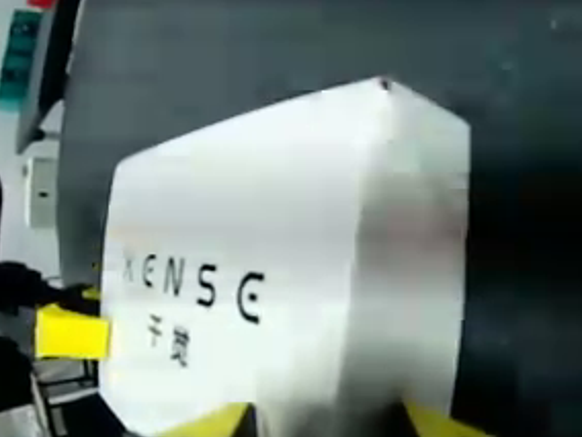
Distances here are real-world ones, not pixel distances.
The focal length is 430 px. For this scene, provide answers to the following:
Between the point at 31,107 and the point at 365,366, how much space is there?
1513 millimetres

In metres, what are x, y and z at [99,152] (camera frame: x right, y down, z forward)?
(-0.213, -0.074, 0.440)

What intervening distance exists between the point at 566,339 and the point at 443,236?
0.152ft

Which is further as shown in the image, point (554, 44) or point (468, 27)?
point (468, 27)

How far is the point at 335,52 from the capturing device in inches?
6.62

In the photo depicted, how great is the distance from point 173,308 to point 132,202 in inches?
2.83

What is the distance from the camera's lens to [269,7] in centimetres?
20.5

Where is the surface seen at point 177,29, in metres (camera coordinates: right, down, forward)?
(-0.087, -0.142, 0.294)

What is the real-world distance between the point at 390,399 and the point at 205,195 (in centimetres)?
9.0

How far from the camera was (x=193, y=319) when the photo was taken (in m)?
0.15

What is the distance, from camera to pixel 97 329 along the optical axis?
0.21 meters

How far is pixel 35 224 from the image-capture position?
2.41 meters

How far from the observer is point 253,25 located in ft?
0.71

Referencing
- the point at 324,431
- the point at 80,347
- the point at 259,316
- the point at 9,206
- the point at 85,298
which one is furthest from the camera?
the point at 9,206

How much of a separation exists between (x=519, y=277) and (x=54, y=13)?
4.622 feet

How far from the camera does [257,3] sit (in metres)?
0.21

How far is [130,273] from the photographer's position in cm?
19.7

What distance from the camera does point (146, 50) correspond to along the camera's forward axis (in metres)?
0.34

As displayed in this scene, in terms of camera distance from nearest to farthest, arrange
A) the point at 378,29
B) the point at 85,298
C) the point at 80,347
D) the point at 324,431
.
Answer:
the point at 324,431 < the point at 378,29 < the point at 80,347 < the point at 85,298

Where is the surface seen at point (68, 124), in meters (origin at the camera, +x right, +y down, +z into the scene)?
(-0.359, -0.154, 0.614)

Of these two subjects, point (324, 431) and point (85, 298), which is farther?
point (85, 298)

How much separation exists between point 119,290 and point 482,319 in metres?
0.17

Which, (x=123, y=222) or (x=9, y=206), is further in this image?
(x=9, y=206)
